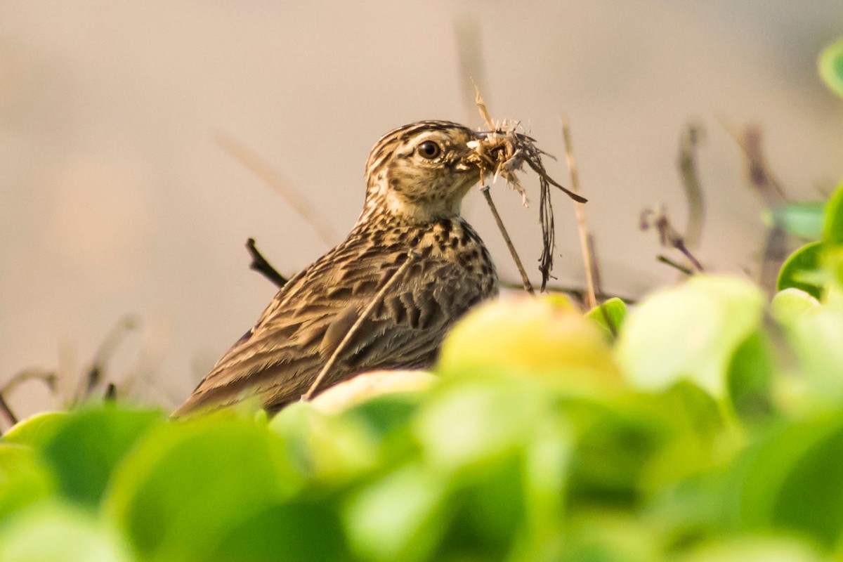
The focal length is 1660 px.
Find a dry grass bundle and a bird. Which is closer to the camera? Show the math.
Dry grass bundle: at (509, 164), depth: about 54.9 cm
Bird: at (370, 282), depth: about 61.4 cm
Depths: 54.9 < 61.4
Closer: dry grass bundle
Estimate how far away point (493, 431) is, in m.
0.282
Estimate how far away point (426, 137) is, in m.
0.703
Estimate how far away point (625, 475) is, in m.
0.284
